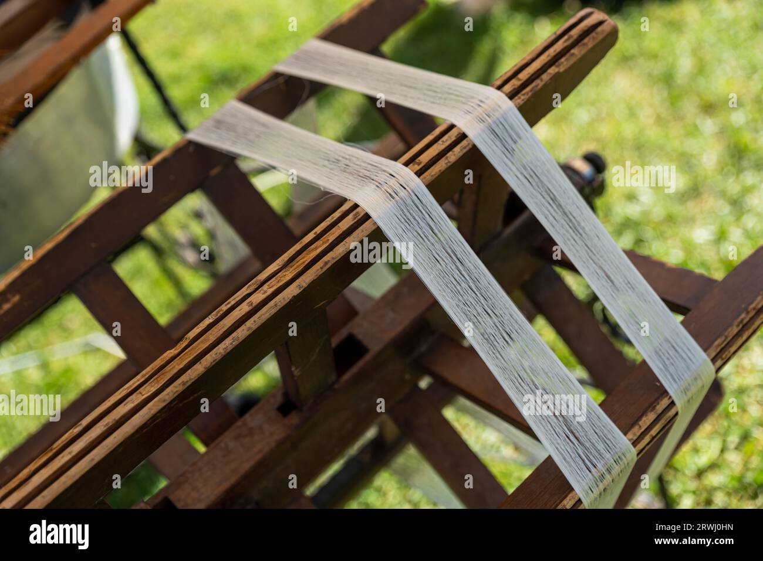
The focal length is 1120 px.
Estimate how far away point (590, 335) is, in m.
0.935
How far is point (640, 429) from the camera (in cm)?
77.2
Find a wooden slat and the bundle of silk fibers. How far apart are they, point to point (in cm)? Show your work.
Wooden slat: pixel (342, 403), depth ≈ 86.3 cm
Bundle of silk fibers: pixel (541, 201), depth ≈ 78.8 cm
Difference across the image ≈ 20.7 cm
Depth difference = 86.3 - 78.8 = 7.5 cm
Straight-line distance = √(difference across the image² + depth difference²) = √(20.7² + 7.5²) = 22.0 cm
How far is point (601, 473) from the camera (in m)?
0.753
